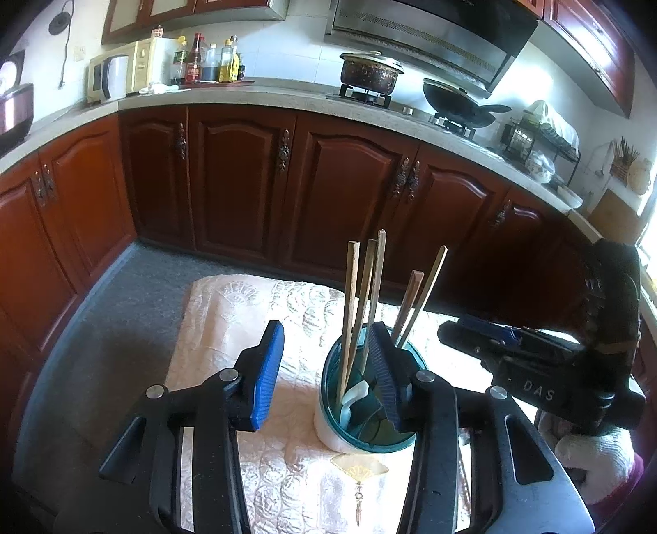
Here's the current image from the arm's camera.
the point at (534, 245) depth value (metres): 0.853
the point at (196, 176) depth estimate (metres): 0.834
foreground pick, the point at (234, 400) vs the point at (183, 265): point at (234, 400)
